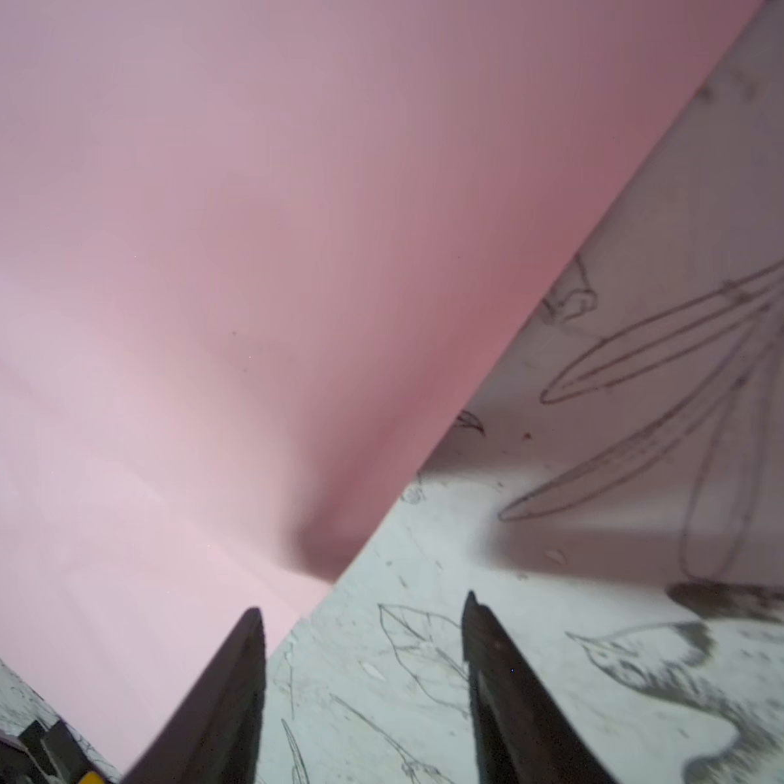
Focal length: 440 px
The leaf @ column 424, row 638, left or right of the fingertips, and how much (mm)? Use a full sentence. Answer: Taken left-right from the claw, the leaf @ column 424, row 638 is located 19 mm right.
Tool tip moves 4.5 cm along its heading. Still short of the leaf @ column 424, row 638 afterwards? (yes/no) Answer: No
